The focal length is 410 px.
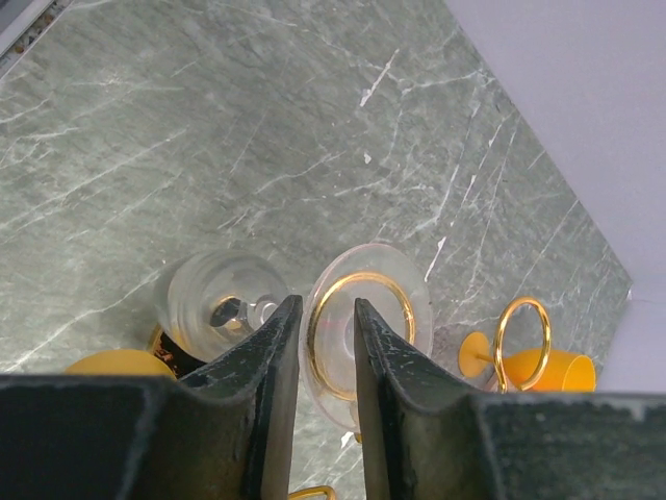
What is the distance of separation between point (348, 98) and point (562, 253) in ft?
1.795

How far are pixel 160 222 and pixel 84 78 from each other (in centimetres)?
13.9

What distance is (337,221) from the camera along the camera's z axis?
50.3 cm

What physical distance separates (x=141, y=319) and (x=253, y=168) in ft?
0.626

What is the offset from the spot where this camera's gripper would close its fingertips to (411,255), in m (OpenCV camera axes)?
(0.110, -0.015, 0.422)

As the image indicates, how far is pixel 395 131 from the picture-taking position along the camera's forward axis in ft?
1.787

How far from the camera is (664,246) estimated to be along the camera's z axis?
79.4 centimetres

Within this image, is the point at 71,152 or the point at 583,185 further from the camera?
the point at 583,185

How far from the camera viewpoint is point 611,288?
35.60 inches

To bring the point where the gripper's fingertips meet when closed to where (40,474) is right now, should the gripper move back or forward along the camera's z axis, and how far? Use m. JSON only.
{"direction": "back", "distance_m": 0.111}

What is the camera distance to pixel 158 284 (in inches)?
15.56

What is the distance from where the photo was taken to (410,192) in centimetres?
56.4

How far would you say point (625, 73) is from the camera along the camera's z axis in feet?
1.759

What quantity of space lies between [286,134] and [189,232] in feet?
0.505

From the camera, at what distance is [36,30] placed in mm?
335

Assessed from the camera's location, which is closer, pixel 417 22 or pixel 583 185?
pixel 417 22

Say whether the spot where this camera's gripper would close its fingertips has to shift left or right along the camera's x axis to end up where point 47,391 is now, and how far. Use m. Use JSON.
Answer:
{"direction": "left", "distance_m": 0.029}

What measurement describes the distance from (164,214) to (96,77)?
13.2 cm

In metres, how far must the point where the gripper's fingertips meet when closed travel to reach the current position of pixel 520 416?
0.112

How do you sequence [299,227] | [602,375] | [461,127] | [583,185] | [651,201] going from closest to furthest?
[299,227], [461,127], [651,201], [583,185], [602,375]

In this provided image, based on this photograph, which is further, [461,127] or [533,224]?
[533,224]

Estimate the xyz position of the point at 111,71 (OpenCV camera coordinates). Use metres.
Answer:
(-0.199, -0.164, 0.364)

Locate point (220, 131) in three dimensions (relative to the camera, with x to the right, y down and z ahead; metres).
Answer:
(-0.116, -0.125, 0.419)

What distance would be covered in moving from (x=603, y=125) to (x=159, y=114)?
0.636 metres

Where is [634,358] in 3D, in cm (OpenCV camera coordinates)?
(68.4, 24.0, 91.1)

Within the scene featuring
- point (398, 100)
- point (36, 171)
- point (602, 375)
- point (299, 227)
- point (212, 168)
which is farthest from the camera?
point (602, 375)

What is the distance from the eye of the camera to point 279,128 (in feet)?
1.492
